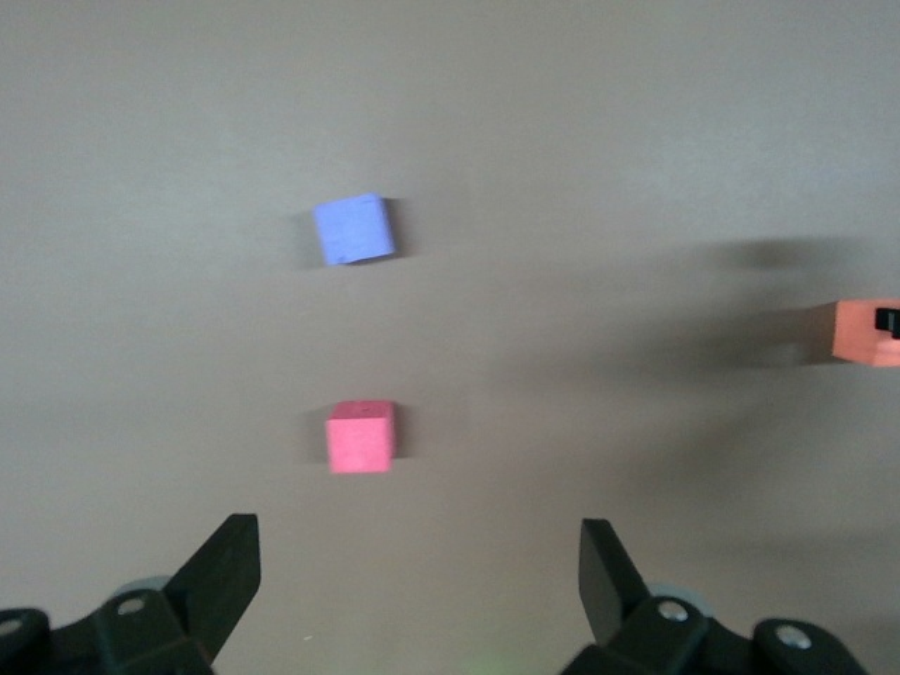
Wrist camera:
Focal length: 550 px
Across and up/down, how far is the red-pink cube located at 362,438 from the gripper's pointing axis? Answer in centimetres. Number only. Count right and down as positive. [-8.6, 7.0]
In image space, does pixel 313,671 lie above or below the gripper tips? below
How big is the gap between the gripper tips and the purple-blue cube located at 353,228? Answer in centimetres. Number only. 40.5
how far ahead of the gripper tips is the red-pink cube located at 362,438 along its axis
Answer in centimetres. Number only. 39.3
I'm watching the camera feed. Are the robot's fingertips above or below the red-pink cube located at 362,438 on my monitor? below
